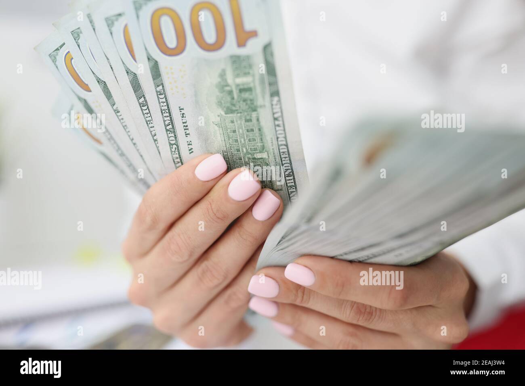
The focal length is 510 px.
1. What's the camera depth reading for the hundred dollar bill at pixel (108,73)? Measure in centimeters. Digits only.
24.0
